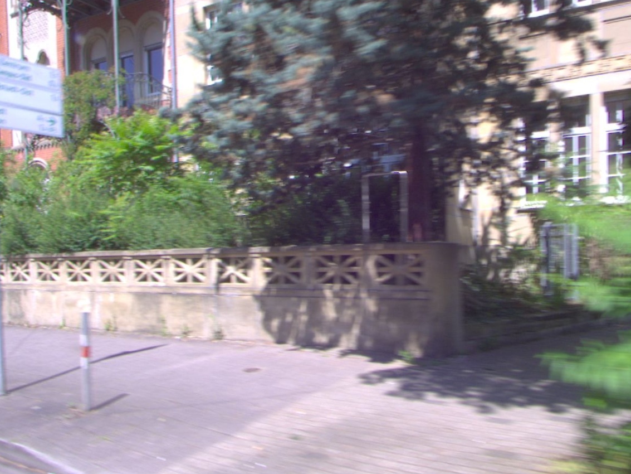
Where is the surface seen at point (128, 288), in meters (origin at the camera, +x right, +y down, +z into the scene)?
(-3.24, 0.86, 9.73)

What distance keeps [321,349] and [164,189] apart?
5437 millimetres

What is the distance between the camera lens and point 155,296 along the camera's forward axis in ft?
30.7

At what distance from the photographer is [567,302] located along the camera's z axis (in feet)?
28.0

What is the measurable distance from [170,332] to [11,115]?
4.15m

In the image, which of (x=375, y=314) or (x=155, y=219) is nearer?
(x=375, y=314)

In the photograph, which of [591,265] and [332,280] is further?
[591,265]

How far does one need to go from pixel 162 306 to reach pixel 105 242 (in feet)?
7.64

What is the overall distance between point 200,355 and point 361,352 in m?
2.19

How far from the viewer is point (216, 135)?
22.6 ft

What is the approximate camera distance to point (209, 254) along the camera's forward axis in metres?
8.73

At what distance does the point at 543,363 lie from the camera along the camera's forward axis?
6.21 m

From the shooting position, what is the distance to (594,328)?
8.31m

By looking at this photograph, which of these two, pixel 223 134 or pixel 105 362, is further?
pixel 105 362

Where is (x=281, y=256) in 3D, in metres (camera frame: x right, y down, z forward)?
(-0.49, 0.28, 8.04)

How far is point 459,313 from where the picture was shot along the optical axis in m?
6.79

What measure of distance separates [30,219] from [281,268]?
6237mm

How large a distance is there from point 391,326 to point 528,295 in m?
3.07

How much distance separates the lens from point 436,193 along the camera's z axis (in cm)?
1069

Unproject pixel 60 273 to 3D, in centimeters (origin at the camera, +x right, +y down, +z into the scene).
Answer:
(-487, 68, 1081)

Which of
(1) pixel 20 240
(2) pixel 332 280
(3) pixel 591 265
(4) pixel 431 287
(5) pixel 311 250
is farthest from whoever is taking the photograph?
(1) pixel 20 240

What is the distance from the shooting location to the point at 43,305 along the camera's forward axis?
1105cm

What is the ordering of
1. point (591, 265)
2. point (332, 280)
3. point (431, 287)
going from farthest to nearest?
point (591, 265), point (332, 280), point (431, 287)
